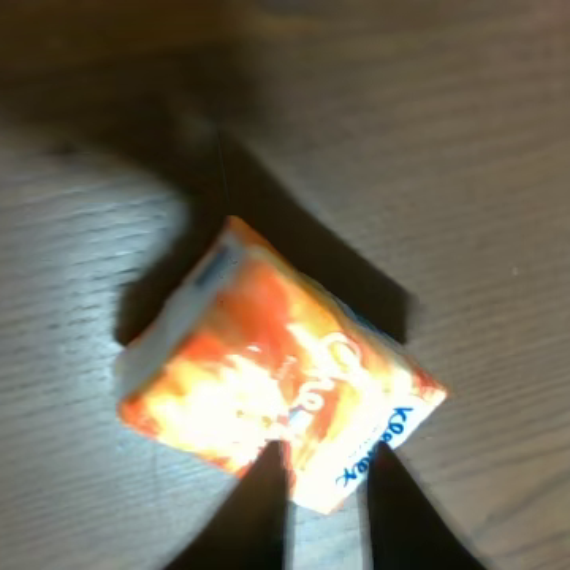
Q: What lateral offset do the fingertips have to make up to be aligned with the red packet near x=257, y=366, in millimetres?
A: 13 mm to the left
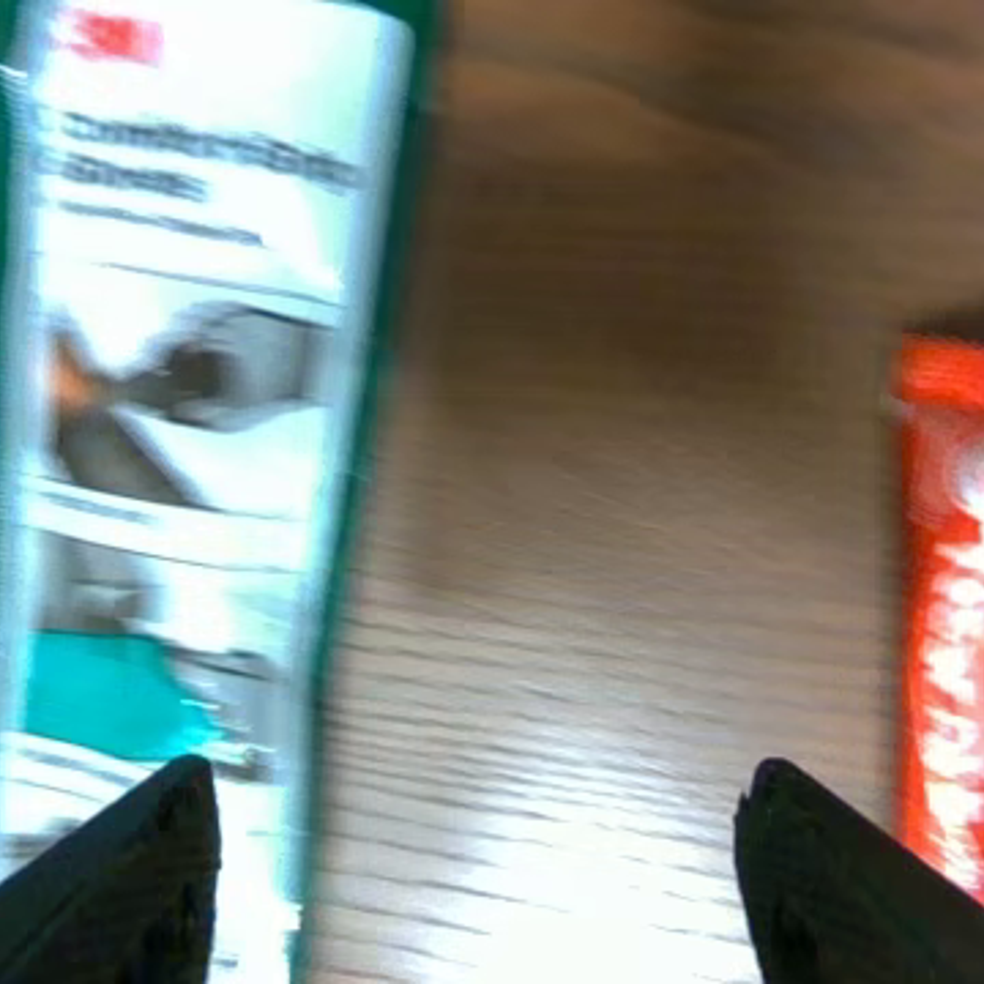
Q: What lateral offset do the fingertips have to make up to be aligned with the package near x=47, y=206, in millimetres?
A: 79 mm to the left
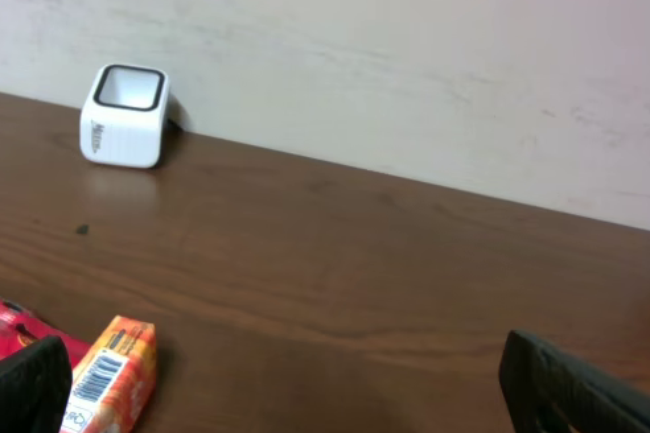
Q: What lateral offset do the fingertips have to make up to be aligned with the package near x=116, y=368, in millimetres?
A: 82 mm to the left
